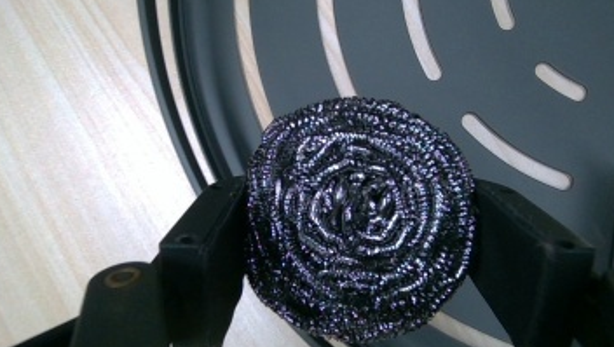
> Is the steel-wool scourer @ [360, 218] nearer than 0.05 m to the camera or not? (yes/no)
No
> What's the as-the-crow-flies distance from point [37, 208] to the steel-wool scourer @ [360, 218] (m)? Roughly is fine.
Roughly 0.18 m in a straight line.
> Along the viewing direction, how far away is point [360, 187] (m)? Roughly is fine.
0.08 m or so.
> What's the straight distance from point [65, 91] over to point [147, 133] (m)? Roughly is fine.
My estimate is 0.05 m.
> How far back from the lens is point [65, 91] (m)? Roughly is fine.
Estimated at 0.19 m.
